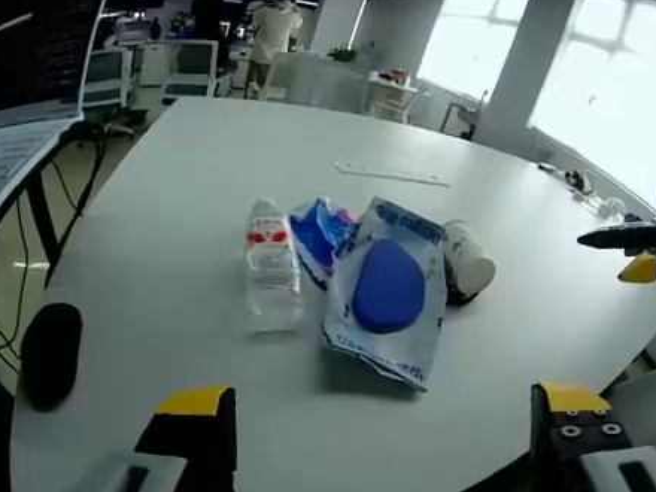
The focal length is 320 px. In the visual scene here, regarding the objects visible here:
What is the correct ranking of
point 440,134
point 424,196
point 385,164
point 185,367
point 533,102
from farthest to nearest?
point 533,102 > point 440,134 > point 385,164 > point 424,196 > point 185,367

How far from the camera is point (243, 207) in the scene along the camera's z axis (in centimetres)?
45.0

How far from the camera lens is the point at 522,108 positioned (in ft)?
8.125

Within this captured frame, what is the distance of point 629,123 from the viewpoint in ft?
4.752

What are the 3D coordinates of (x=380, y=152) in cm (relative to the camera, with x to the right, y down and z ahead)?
(13.6, -25.0, 80.8)

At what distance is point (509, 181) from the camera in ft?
3.109

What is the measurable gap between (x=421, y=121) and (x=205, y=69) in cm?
276.7

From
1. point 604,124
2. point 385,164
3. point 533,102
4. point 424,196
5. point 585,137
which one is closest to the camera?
point 424,196

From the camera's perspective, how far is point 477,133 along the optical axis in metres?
3.091

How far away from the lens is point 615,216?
1177 millimetres

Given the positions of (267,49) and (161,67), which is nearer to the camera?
(267,49)

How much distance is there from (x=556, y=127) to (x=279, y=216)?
299.3 cm

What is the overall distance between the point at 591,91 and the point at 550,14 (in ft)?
3.366

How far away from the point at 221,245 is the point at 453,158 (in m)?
0.858

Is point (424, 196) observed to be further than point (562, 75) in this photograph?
No

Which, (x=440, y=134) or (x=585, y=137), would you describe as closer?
(x=440, y=134)

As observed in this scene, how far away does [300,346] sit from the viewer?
0.912ft

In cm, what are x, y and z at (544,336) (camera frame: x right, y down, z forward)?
(29.0, 12.5, 34.1)

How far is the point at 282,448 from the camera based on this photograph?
0.645 ft

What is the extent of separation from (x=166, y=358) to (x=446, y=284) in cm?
32.0

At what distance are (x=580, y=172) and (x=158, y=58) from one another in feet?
18.242

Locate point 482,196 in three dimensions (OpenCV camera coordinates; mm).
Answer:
(391, -132, 731)

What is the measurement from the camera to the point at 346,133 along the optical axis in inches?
34.87
